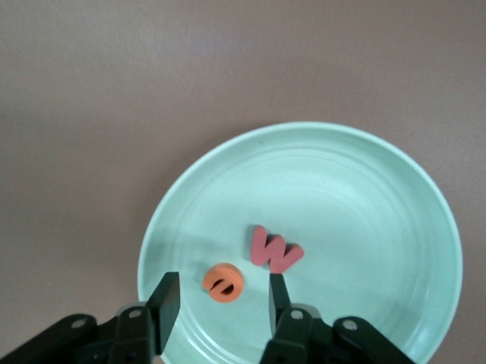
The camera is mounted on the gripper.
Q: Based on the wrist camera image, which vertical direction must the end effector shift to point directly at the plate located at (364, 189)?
up
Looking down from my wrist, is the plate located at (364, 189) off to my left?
no
